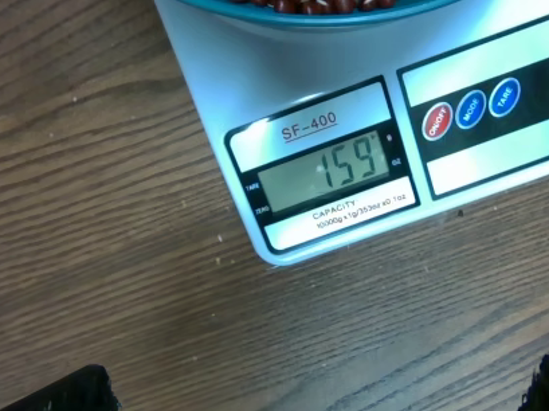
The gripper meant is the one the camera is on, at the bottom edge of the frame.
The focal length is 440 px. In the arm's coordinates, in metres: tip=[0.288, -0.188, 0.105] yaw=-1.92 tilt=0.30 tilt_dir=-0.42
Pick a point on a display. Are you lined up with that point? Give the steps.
Display: at (348, 163)
Going straight down, the gripper lands at: (320, 270)
Offset right in the image: about 0.011 m
Offset up in the image: about 0.050 m
Image right, in the arm's axes = (cos(yaw), sin(yaw)) = (cos(-1.92), sin(-1.92)) = (-0.342, -0.940)
Image up, in the arm's axes = (-sin(yaw), cos(yaw)) = (0.940, -0.342)
Move = offset right * image right + offset up * image up = 0.011 * (-0.342, -0.940) + 0.050 * (0.940, -0.342) = (0.043, -0.027) m
Goal = tip + move = (0.288, -0.188) + (0.043, -0.027) = (0.331, -0.215) m
Distance to move = sqrt(0.043^2 + (-0.027)^2) = 0.051 m
Lined up (within 0.02 m)? 0.051 >= 0.02, so no
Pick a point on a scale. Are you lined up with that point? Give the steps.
Scale: at (377, 122)
Going straight down, the gripper lands at: (320, 270)
Offset right in the image: about 0.023 m
Offset up in the image: about 0.066 m
Image right, in the arm's axes = (cos(yaw), sin(yaw)) = (cos(-1.92), sin(-1.92)) = (-0.342, -0.940)
Image up, in the arm's axes = (-sin(yaw), cos(yaw)) = (0.940, -0.342)
Move = offset right * image right + offset up * image up = 0.023 * (-0.342, -0.940) + 0.066 * (0.940, -0.342) = (0.054, -0.044) m
Goal = tip + move = (0.288, -0.188) + (0.054, -0.044) = (0.342, -0.232) m
Distance to move = sqrt(0.054^2 + (-0.044)^2) = 0.070 m
Lined up (within 0.02 m)? 0.070 >= 0.02, so no
